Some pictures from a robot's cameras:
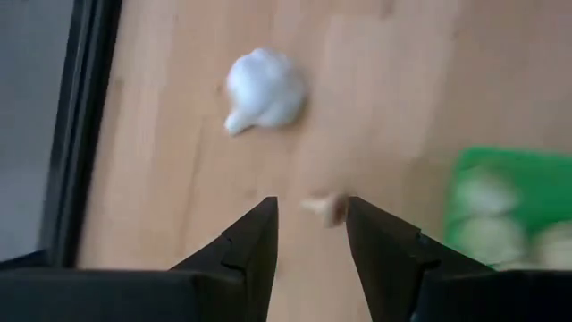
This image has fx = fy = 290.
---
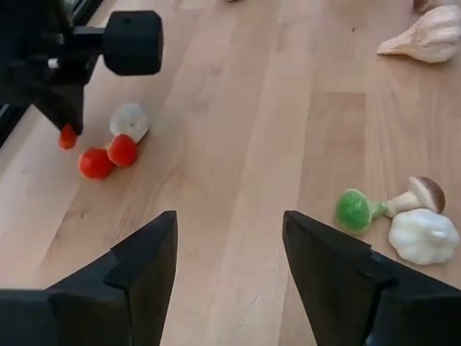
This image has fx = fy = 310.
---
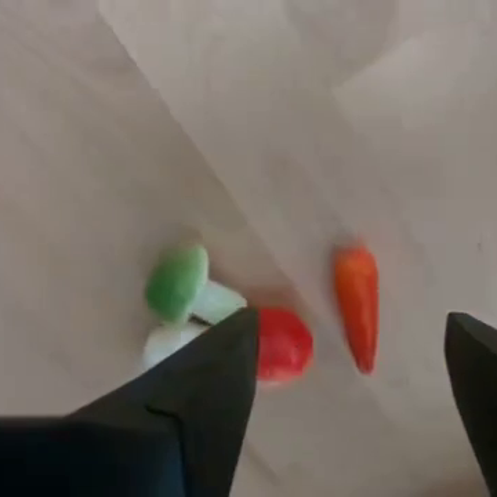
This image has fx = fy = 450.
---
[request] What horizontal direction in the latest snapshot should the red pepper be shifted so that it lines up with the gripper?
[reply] right
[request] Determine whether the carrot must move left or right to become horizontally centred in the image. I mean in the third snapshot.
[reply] left
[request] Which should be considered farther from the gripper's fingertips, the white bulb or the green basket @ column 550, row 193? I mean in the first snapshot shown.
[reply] the green basket
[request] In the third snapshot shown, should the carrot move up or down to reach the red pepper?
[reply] down
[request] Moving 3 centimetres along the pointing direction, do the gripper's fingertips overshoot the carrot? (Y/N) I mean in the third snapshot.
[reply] N
